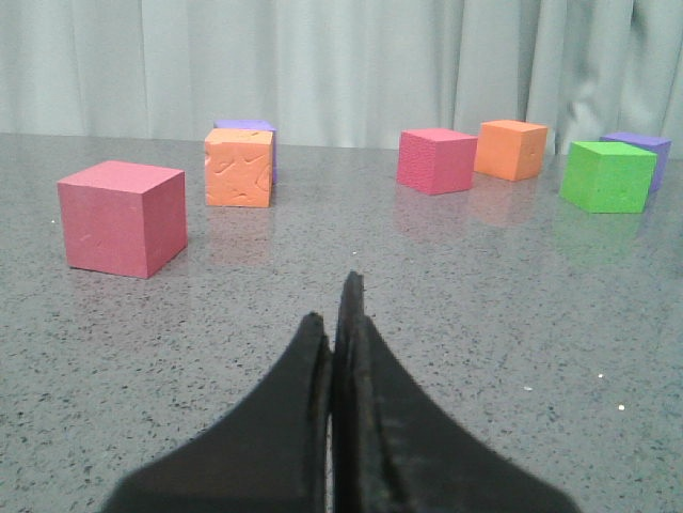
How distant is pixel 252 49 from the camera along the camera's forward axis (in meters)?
0.72

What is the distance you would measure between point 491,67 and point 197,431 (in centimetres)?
65.9

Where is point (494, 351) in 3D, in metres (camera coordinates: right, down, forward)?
(0.086, 0.066, 0.296)

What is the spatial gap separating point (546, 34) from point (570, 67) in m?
0.08

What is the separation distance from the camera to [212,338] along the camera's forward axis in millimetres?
293

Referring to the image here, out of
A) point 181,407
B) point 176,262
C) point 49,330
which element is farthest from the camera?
point 176,262

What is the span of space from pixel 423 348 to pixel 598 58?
0.65m

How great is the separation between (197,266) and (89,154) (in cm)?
37.5

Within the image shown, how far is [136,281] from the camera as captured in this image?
0.35 meters

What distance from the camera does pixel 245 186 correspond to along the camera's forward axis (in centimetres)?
49.4

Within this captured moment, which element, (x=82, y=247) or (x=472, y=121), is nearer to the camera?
(x=82, y=247)

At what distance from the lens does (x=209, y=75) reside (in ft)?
2.40

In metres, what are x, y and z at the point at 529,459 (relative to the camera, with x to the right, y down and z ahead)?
(0.079, 0.095, 0.222)

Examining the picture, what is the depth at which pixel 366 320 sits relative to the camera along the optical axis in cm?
11.2

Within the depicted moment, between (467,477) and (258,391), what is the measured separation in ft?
0.12

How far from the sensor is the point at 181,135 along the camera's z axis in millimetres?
762

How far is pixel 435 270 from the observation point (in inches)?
15.33

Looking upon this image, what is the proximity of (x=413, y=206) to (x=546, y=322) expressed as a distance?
8.85 inches

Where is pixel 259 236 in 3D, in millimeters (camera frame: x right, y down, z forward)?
(-69, 3, 434)

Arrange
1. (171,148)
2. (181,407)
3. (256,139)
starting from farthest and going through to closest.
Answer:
(171,148), (256,139), (181,407)

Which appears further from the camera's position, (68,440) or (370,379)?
(68,440)

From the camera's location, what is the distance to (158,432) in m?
0.23

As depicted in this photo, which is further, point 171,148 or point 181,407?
point 171,148
